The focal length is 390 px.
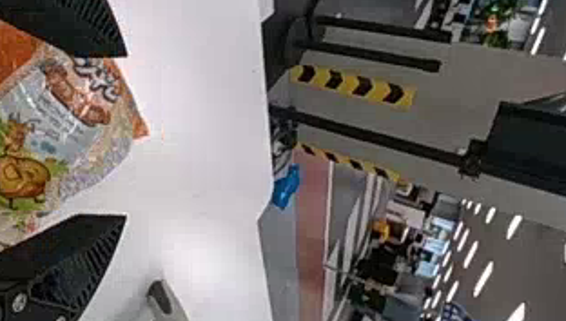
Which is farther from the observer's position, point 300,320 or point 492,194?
point 300,320

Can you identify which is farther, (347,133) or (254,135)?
(347,133)

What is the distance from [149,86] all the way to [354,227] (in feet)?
23.472

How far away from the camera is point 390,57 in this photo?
87.07 inches

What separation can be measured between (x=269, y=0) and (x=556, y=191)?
1535mm

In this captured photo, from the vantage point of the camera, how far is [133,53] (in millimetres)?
372

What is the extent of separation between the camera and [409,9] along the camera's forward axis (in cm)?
598.4

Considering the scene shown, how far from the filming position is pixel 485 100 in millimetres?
2302

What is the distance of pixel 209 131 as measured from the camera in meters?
0.534

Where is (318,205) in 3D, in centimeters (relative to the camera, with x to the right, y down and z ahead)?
(37.9, 49.6, 443.3)

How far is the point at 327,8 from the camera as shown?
9.410 feet

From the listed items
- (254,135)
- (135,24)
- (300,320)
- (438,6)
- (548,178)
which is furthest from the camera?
(438,6)

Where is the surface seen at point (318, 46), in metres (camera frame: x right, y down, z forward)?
(0.211, -0.698, 2.376)

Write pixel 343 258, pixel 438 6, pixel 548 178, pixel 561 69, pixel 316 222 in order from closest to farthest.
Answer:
pixel 548 178
pixel 561 69
pixel 316 222
pixel 343 258
pixel 438 6

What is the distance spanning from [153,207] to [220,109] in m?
0.162

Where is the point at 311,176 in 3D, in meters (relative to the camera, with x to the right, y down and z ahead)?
(0.259, 0.152, 3.818)

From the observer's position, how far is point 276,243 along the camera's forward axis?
3490 millimetres

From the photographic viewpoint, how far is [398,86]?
7.754 feet

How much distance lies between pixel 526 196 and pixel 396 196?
7774mm

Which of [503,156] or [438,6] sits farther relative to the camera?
[438,6]

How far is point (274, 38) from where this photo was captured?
2.257 m

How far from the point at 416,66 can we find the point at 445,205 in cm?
964.8

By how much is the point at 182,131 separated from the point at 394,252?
10178 millimetres
